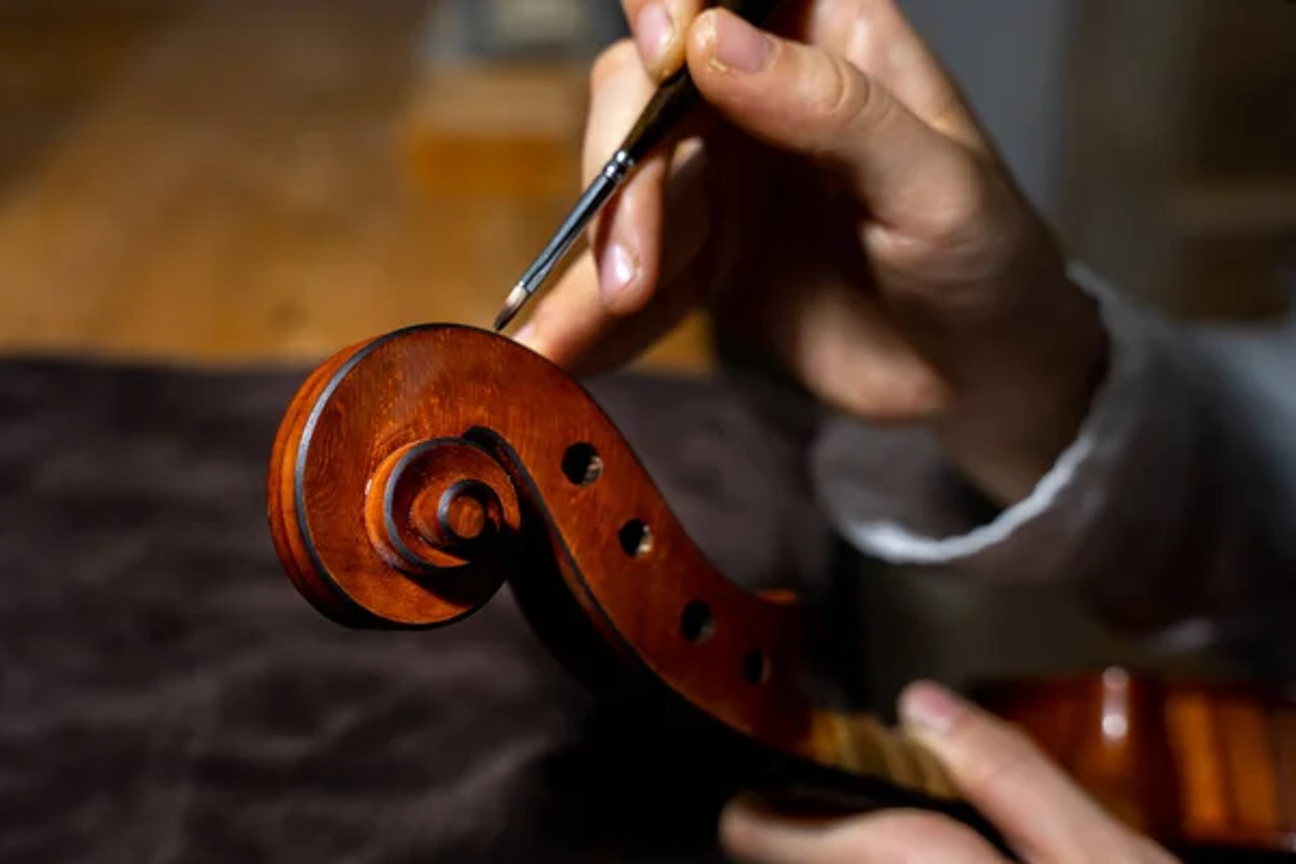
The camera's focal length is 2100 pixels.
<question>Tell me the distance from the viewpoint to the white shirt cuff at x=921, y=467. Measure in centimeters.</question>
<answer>Close to 52.5 cm.</answer>
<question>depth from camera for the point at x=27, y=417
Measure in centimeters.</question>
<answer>57.8 cm or so.</answer>
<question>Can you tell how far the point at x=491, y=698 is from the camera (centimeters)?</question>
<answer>About 47.8 cm from the camera.</answer>
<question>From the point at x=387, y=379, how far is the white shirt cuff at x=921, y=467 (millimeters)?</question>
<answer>Straight line: 225 mm.</answer>
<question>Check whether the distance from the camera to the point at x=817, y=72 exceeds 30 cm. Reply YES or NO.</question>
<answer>YES</answer>
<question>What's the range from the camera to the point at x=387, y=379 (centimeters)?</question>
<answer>The depth is 32.9 cm.</answer>
